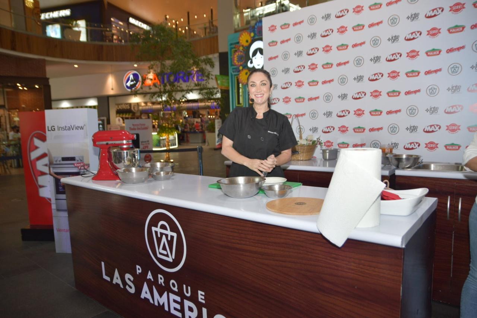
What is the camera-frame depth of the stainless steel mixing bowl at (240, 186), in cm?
184.7
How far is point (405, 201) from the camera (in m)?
1.42
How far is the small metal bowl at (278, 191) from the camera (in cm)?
187.5
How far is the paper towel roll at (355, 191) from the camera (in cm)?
121.2
